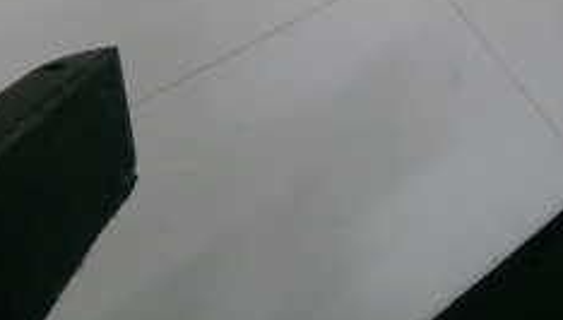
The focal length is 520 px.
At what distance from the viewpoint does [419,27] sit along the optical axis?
18.8 cm

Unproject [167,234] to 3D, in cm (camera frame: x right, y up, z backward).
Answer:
(-3.3, -2.2, -16.1)

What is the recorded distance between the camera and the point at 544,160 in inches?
6.98

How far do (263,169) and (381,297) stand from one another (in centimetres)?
5.3

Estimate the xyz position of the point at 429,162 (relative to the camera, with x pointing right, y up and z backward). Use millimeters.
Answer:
(50, -1, -173)

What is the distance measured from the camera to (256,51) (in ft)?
0.59

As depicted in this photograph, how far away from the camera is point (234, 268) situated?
15.9 centimetres

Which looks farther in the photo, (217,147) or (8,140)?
(217,147)

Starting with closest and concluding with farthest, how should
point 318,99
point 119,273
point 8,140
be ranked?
point 8,140 < point 119,273 < point 318,99

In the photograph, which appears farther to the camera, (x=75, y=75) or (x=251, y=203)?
(x=251, y=203)

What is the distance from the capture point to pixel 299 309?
15.7 centimetres

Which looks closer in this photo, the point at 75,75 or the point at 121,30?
the point at 75,75

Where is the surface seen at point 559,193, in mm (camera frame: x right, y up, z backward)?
(97, -12, -174)

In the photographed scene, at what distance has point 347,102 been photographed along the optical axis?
17.7 cm

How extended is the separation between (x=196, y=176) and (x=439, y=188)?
7.9 cm

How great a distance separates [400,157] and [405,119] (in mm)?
14

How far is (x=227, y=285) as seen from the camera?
0.16m

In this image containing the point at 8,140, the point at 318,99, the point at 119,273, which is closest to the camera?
the point at 8,140

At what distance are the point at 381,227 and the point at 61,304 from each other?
3.70 inches

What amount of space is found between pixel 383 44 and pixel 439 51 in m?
0.02

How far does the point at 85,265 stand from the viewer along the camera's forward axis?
15.7 centimetres

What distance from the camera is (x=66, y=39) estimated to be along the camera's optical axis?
0.578 feet

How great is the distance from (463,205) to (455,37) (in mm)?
64
